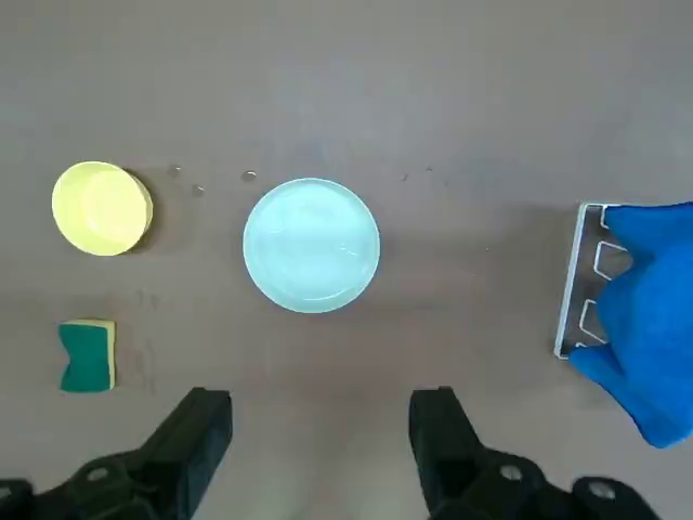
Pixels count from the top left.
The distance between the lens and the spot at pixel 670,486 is 67.9cm.
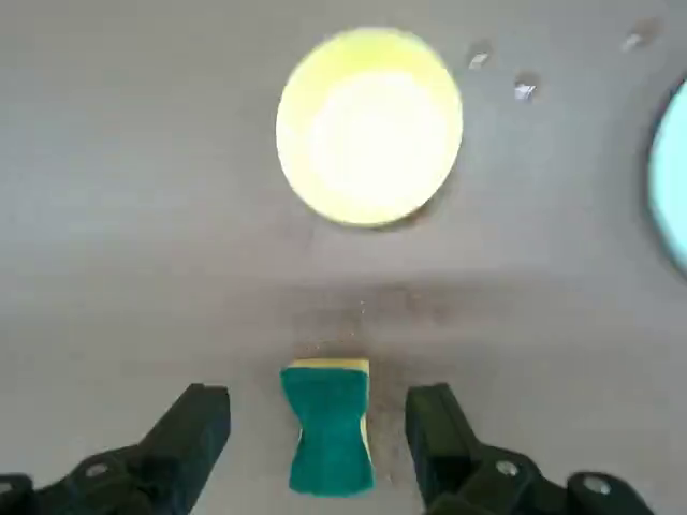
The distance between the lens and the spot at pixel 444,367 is 31.6cm.
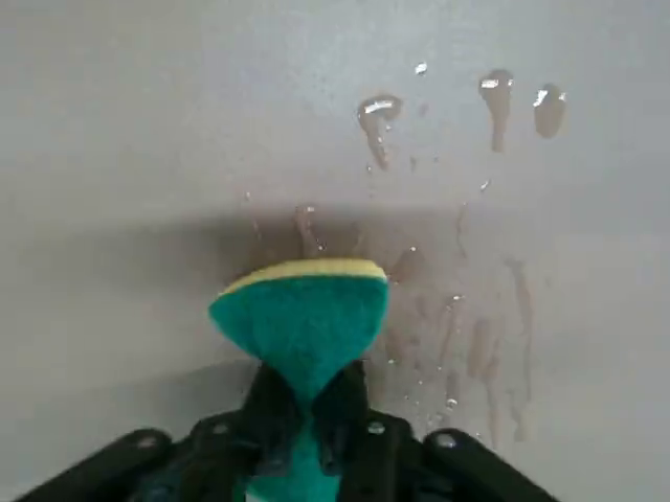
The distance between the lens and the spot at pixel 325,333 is 12.7cm.
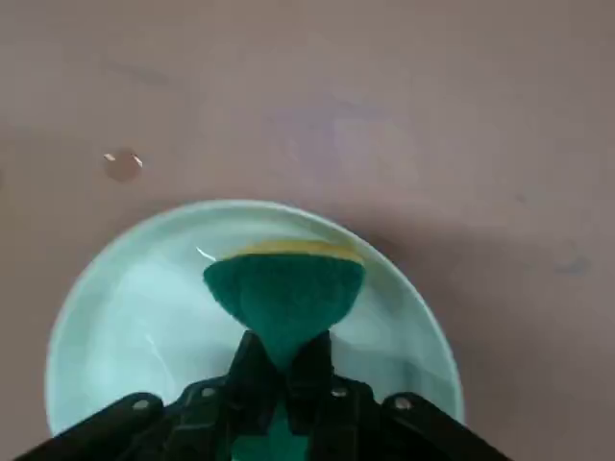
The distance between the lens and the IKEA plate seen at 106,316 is 17.6cm.
